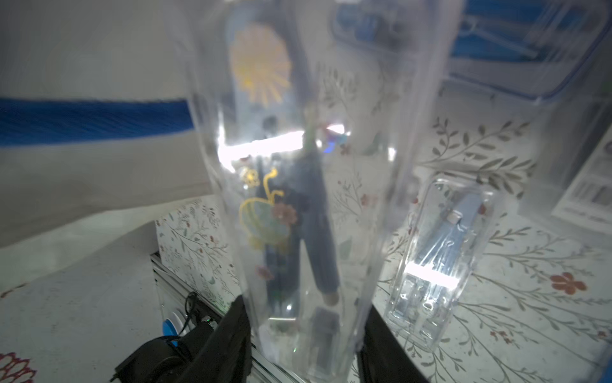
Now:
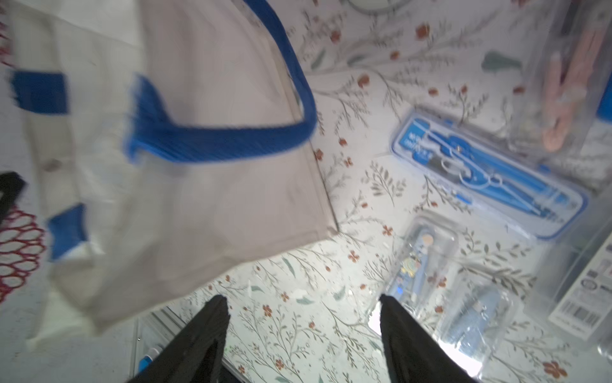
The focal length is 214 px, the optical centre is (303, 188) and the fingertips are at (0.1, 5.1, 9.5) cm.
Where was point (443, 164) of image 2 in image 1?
[392, 31]
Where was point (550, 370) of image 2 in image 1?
[562, 284]
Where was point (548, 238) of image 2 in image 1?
[550, 96]
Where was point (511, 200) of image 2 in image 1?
[491, 52]
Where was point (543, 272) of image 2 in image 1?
[547, 151]
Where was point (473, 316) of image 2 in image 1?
[447, 229]
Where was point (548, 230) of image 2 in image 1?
[550, 80]
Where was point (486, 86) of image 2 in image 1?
out of view
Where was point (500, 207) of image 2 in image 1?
[478, 68]
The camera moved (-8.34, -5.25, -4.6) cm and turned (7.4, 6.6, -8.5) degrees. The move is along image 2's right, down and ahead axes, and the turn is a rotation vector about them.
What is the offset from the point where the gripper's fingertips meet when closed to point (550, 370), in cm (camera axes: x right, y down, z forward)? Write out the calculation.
Match in image 1: (562, 284)
Lens distortion: small
With the camera's turn undone = (562, 284) rotated by (-7.4, -6.6, 8.5) degrees = (507, 340)
Parallax in x = 507 - 550 = -43 px
Pixels from centre = 507 - 303 = 204 px
Depth = (focal length * move right - pixels from centre * move ahead) / parallax = (214 * (-8.34) - 204 * (-4.6)) / (-43) = (-1784.76 - (-938.4)) / (-43) = -846.36 / (-43) = 19.7 cm
Right of the camera: about 22.8 cm
Down from the camera: about 15.6 cm
From the fingertips = (right, down, depth) - fingertips = (22.8, 15.6, 19.7) - (0.1, 5.1, 9.5) = (22.7, 10.5, 10.2) cm
Would the fingertips close on that exact spot? no
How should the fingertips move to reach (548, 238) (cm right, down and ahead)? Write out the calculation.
Match in image 1: (550, 96)
Lens distortion: small, but non-square pixels can throw off triangulation
Depth: about 18.3 cm
Right of the camera: about 21.0 cm
Down from the camera: about 4.0 cm
From the fingertips = (right, down, depth) - fingertips = (21.0, 4.0, 18.3) - (0.1, 5.1, 9.5) = (20.9, -1.1, 8.8) cm
Would the fingertips close on that exact spot? no
